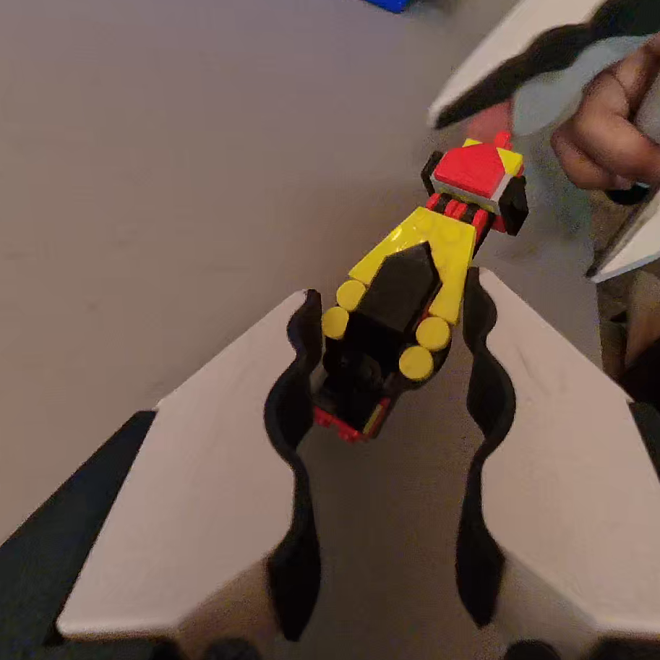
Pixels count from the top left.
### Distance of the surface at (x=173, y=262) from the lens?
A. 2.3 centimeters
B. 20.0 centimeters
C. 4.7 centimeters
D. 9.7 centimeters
B. 20.0 centimeters

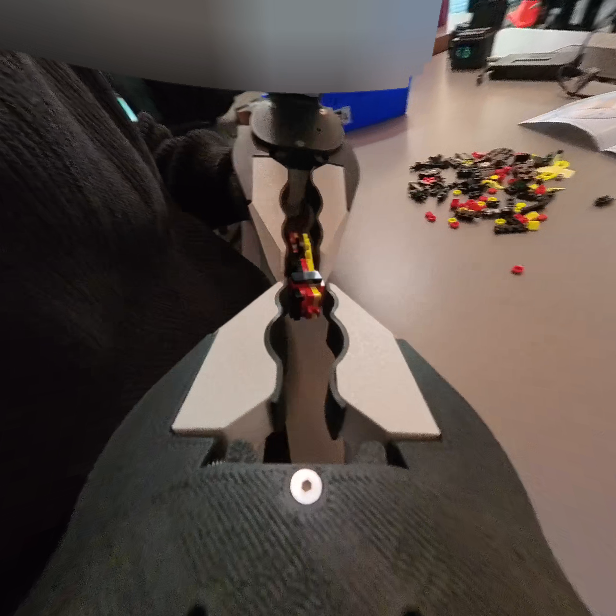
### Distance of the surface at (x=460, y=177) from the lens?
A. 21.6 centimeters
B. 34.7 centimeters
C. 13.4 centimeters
B. 34.7 centimeters

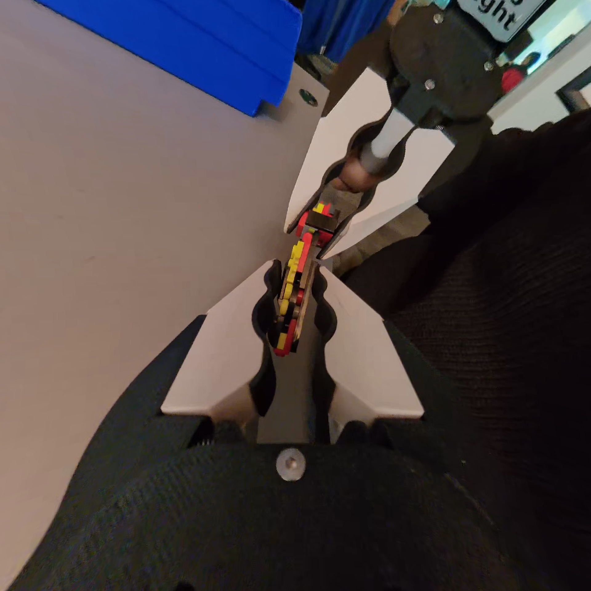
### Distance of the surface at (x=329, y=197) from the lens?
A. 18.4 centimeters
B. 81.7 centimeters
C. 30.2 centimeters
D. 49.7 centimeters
C. 30.2 centimeters

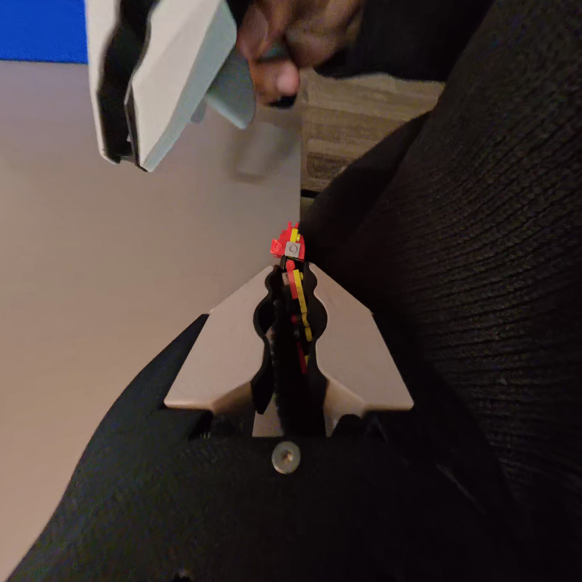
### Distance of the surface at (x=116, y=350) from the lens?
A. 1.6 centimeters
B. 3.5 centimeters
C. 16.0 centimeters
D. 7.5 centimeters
C. 16.0 centimeters

